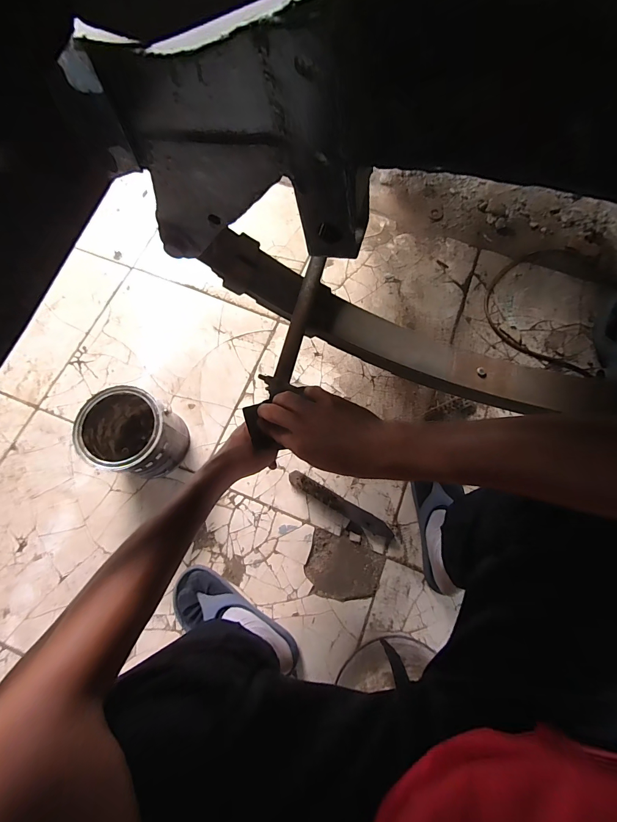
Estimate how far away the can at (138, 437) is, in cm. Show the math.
Endpoints: (72, 432), (189, 432)
True size ≈ 22.6 cm
Size in the image = 189 - 72 = 117 px
Focal length ≈ 340 px
Depth = focal length · true size / size in the image = 340 · 22.6 / 117 = 65.7 cm
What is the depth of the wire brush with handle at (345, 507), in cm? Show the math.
Endpoints: (288, 478), (393, 540)
True size ≈ 24.4 cm
Size in the image = √((393 - 288)² + (540 - 478)²) = 122 px
Depth = focal length · true size / size in the image = 340 · 24.4 / 122 = 68.0 cm
